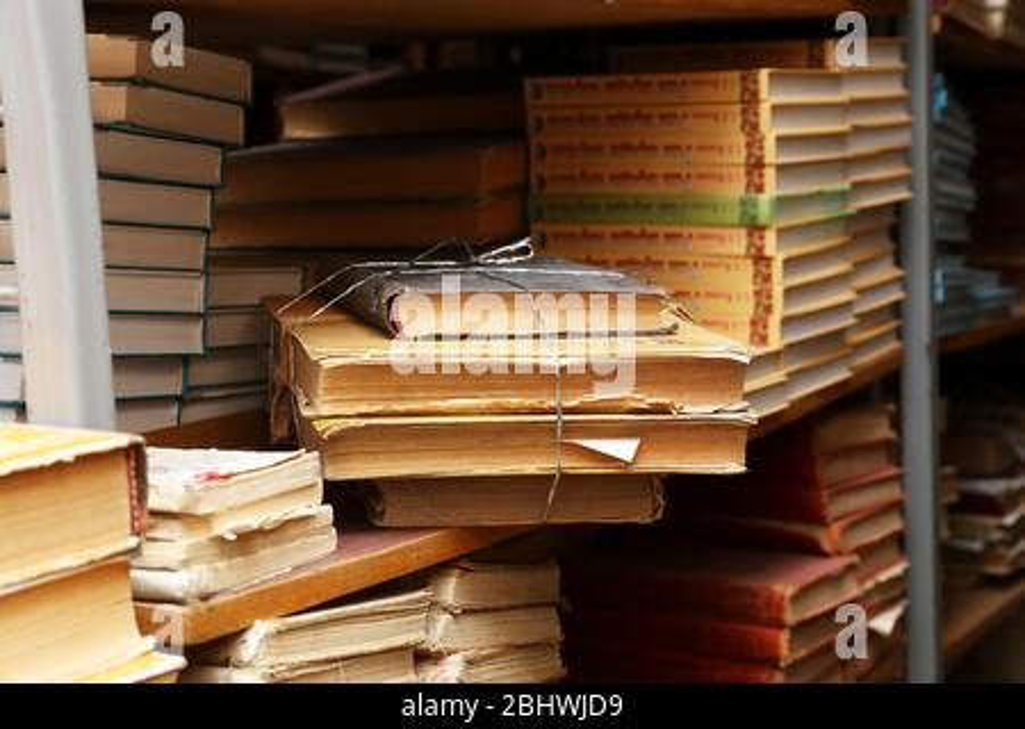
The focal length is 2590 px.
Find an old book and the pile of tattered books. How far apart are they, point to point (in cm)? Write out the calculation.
Old book: pixel (499, 372), depth ≈ 139.2 cm
Pile of tattered books: pixel (506, 390), depth ≈ 139.5 cm
Gap in the image plane ≈ 1.0 cm
Depth gap = 139.5 − 139.2 = 0.3 cm
Straight-line distance = √(gap in the image plane² + depth gap²) = √(1.0² + 0.3²) = 1.0 cm
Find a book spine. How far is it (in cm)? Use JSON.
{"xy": [654, 210], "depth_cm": 171.6}
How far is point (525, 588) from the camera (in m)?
1.482
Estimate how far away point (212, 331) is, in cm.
152.6
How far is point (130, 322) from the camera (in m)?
1.439
